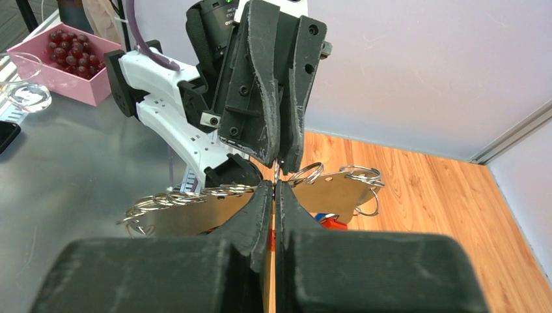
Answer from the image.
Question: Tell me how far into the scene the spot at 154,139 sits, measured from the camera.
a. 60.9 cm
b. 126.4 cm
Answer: a. 60.9 cm

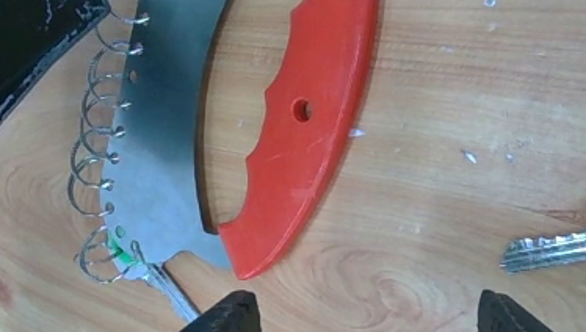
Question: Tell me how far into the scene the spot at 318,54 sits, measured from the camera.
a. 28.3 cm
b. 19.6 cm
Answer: b. 19.6 cm

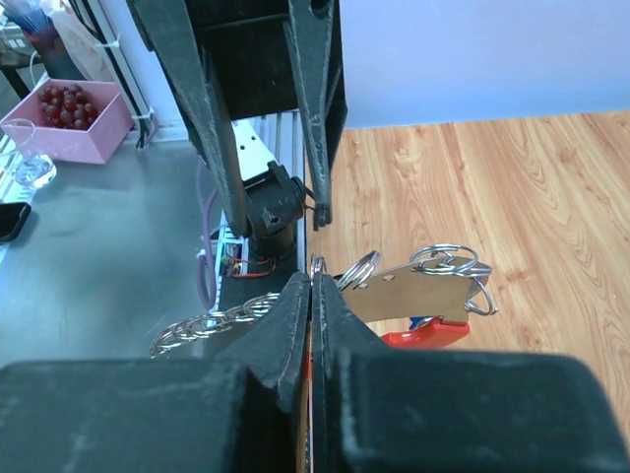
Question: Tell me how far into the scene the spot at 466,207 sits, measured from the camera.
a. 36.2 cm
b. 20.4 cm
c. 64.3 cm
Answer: c. 64.3 cm

